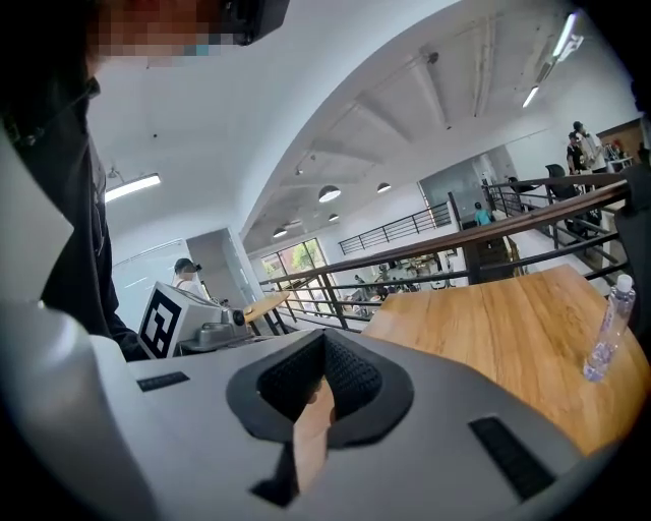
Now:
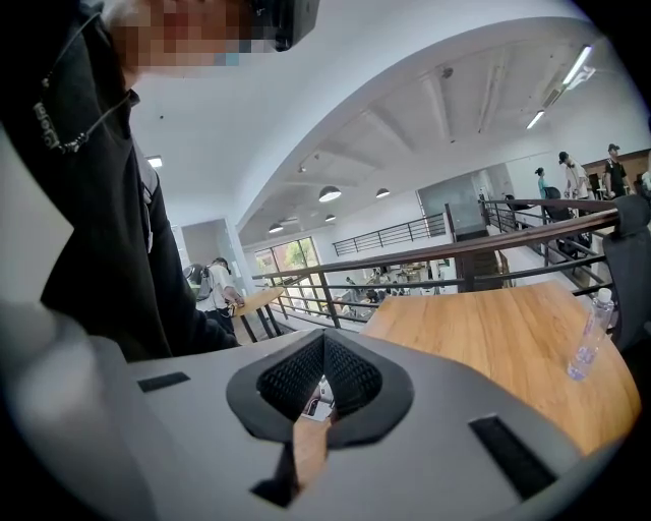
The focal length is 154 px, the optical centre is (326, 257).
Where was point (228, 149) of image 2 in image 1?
[224, 159]
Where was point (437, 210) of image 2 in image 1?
[441, 199]
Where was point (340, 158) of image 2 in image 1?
[337, 156]
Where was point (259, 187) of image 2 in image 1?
[257, 194]
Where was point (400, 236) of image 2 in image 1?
[405, 229]
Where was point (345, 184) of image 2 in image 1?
[344, 182]
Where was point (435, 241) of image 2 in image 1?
[441, 232]
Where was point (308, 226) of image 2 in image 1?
[312, 227]
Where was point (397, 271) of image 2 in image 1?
[405, 265]
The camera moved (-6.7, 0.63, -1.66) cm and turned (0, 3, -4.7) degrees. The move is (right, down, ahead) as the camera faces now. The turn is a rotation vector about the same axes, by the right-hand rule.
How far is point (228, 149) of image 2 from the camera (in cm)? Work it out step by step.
Match in image 1: (224, 159)
Lens distortion: too large to triangulate
Estimated depth ≈ 227.5 cm
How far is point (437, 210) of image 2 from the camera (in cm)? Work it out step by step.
Match in image 1: (441, 199)
Lens distortion: too large to triangulate
Estimated depth ≈ 519.0 cm
